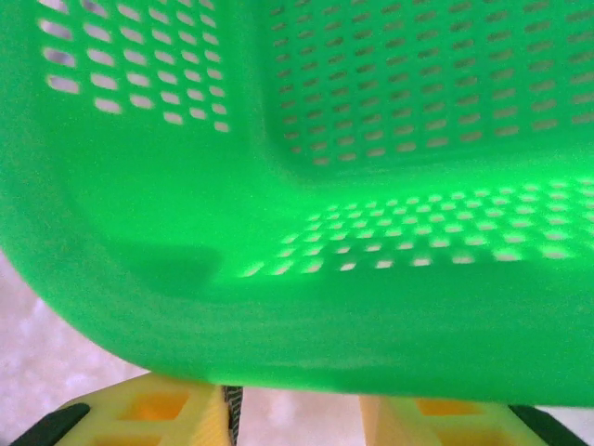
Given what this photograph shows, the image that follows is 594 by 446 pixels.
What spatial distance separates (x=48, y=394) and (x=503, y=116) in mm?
302

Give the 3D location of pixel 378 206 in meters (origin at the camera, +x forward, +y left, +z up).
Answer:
(0.141, -0.031, 0.008)

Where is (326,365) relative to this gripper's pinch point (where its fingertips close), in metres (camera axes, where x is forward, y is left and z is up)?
(-0.032, -0.004, 0.012)

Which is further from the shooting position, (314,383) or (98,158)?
(98,158)

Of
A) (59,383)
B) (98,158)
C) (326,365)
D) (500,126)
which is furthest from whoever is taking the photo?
(59,383)

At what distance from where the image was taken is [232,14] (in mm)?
154

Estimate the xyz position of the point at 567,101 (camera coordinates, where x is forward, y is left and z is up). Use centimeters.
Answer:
(12.7, -9.5, 4.4)

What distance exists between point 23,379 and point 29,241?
0.233 metres

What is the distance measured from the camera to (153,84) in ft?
0.424

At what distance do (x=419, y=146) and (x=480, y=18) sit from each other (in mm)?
49

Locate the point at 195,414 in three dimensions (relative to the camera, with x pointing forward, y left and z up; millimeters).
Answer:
(62, 17, -32)

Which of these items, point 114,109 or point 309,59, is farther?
point 309,59

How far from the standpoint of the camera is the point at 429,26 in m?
0.137

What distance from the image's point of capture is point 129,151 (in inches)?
4.53

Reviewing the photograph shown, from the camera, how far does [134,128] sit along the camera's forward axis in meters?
0.119

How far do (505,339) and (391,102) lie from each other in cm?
11.4

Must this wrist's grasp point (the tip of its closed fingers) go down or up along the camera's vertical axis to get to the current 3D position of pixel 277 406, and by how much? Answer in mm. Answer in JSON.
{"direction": "down", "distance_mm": 53}

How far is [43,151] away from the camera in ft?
0.282

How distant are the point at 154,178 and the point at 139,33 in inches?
2.05

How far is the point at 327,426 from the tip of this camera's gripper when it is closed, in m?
0.098

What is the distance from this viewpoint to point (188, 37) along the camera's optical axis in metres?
0.141

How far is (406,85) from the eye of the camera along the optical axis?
143mm

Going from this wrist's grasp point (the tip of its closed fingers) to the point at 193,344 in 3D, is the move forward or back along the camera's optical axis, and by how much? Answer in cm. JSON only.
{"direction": "back", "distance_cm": 2.3}

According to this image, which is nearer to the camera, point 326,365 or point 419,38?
point 326,365

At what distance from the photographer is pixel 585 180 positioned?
12.5 cm

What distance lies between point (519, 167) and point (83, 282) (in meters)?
0.145

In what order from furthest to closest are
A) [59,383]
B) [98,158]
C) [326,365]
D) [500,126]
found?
[59,383], [500,126], [98,158], [326,365]
